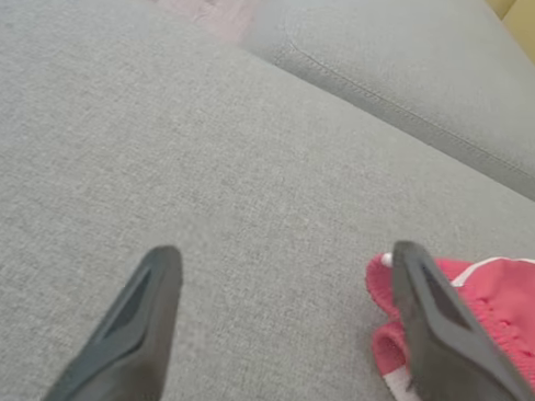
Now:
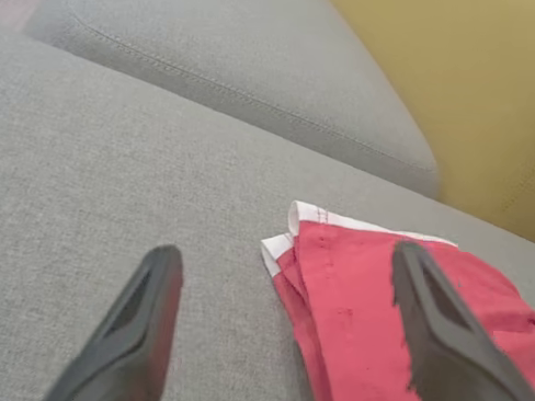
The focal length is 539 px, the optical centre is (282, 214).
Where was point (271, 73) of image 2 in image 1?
[463, 107]
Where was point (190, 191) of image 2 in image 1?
[417, 214]
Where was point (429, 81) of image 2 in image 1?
out of view
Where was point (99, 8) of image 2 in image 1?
[312, 35]
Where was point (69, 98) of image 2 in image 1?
[311, 118]
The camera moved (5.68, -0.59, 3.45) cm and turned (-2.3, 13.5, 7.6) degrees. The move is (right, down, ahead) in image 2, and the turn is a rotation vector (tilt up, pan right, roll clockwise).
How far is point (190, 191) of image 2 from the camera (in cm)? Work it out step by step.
In image 1: (417, 214)
Lens distortion: small
With the camera's turn undone = (417, 214) rotated by (2.3, -13.5, -7.6) degrees = (285, 184)
Shift in x = 285 - 190 = 95 px
Pixels from centre = 285 - 282 = 3 px
Depth = (focal length · move right - pixels from centre · move ahead) / shift = (539 · 5.68 - 3 · 3.45) / 95 = (3061.52 - 10.35) / 95 = 3051.17 / 95 = 32.1 cm
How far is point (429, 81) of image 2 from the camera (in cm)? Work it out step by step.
In image 1: out of view, so can't triangulate
Estimated depth ≈ 93.6 cm
